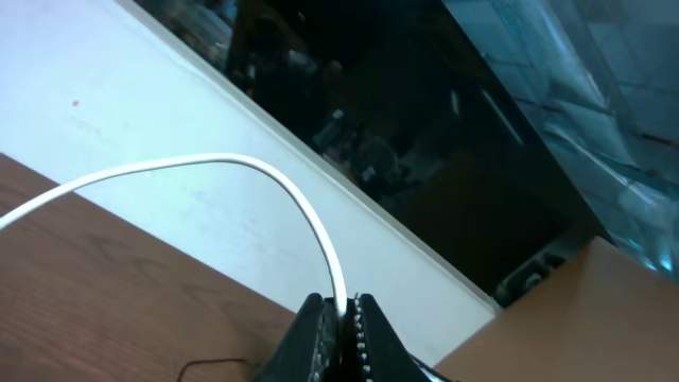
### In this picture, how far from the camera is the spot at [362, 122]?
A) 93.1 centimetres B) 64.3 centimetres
A

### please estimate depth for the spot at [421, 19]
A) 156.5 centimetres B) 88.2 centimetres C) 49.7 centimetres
B

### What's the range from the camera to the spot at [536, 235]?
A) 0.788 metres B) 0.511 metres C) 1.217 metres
C

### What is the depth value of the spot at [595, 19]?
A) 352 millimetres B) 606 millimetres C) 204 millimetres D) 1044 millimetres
D

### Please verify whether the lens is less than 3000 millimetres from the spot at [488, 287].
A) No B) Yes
B

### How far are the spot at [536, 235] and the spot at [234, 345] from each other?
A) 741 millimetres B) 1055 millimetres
B

